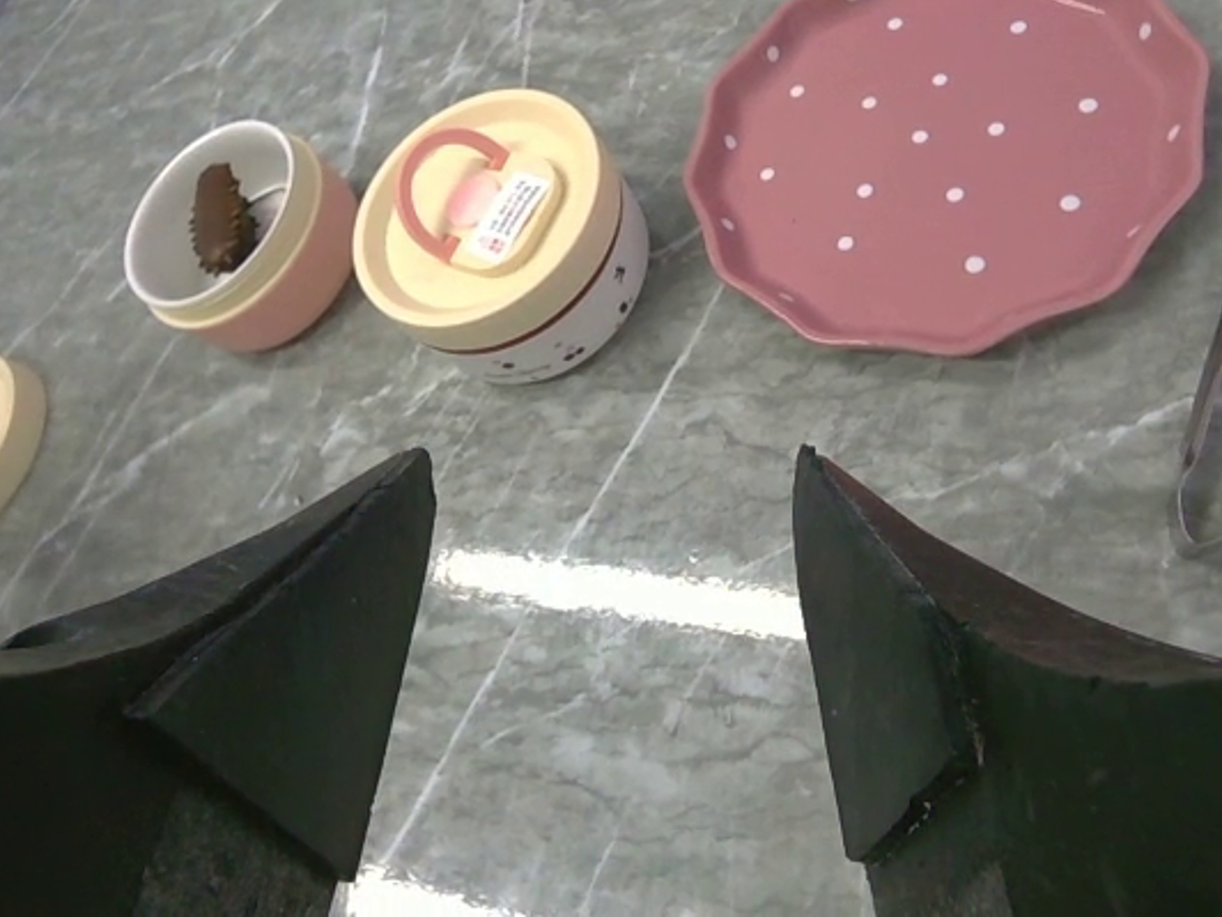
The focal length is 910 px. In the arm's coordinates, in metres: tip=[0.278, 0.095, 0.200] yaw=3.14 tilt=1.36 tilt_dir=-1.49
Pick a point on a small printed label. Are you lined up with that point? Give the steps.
Small printed label: at (501, 226)
Spot straight below the gripper: (851, 650)
Offset right in the picture ≈ -0.107 m
Offset up in the picture ≈ 0.159 m
Picture right, in the arm's axes = (cos(yaw), sin(yaw)) = (cos(3.14), sin(3.14)) = (-1.000, 0.002)
Picture up, in the arm's axes = (-sin(yaw), cos(yaw)) = (-0.002, -1.000)
Move = offset right * picture right + offset up * picture up = -0.107 * (-1.000, 0.002) + 0.159 * (-0.002, -1.000) = (0.107, -0.159) m
Target = tip + move = (0.278, 0.095) + (0.107, -0.159) = (0.385, -0.064) m
Distance to move = sqrt(0.107^2 + (-0.159)^2) = 0.192 m
Lined up (within 0.02 m)? 0.192 >= 0.02, so no
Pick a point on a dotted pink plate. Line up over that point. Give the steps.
Dotted pink plate: at (952, 145)
Spot straight below the gripper: (851, 650)
Offset right in the picture ≈ 0.063 m
Offset up in the picture ≈ 0.190 m
Picture right, in the arm's axes = (cos(yaw), sin(yaw)) = (cos(3.14), sin(3.14)) = (-1.000, 0.002)
Picture up, in the arm's axes = (-sin(yaw), cos(yaw)) = (-0.002, -1.000)
Move = offset right * picture right + offset up * picture up = 0.063 * (-1.000, 0.002) + 0.190 * (-0.002, -1.000) = (-0.063, -0.190) m
Target = tip + move = (0.278, 0.095) + (-0.063, -0.190) = (0.215, -0.095) m
Distance to move = sqrt((-0.063)^2 + (-0.190)^2) = 0.200 m
Already lined up (within 0.02 m)? 0.200 >= 0.02, so no
